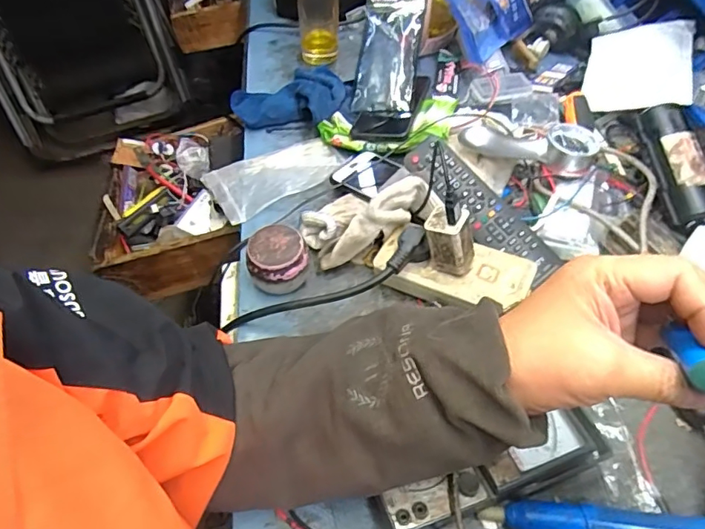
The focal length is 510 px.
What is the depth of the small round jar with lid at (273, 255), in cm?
51.8
